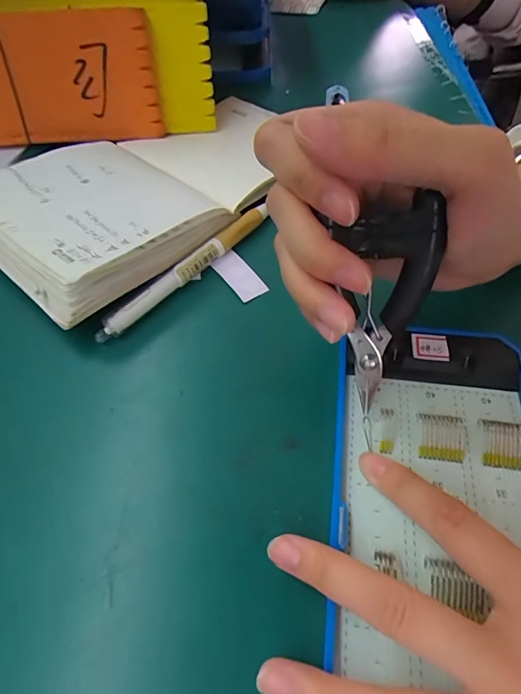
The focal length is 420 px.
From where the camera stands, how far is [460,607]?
0.149 metres

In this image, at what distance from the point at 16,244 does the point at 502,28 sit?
69.9cm

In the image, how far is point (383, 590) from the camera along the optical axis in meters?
0.135

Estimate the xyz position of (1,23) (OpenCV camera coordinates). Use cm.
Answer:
(-17.5, -21.8, 28.1)

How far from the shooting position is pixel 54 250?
0.219 meters

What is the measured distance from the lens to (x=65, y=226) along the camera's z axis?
0.233 m

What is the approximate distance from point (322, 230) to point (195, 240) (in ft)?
0.417

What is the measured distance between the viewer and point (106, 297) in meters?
0.226

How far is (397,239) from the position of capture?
0.155 metres

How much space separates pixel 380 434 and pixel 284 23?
0.487m

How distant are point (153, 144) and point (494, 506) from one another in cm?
33.0

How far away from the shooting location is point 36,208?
0.244 m

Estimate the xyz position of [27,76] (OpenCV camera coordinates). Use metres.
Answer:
(-0.171, -0.199, 0.306)

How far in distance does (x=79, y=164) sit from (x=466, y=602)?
1.024 ft

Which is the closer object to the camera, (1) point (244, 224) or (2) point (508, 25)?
(1) point (244, 224)

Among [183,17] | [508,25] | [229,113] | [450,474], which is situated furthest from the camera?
[508,25]

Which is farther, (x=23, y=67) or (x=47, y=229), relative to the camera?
(x=23, y=67)

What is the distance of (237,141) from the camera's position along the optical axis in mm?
341

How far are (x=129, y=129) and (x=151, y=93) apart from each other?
3.2 cm

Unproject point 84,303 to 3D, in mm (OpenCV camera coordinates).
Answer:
(-92, -23, 217)

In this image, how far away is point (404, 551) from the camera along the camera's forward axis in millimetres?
164

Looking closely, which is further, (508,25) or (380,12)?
(508,25)

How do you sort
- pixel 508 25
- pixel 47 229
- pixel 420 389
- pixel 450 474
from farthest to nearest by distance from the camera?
pixel 508 25
pixel 47 229
pixel 420 389
pixel 450 474
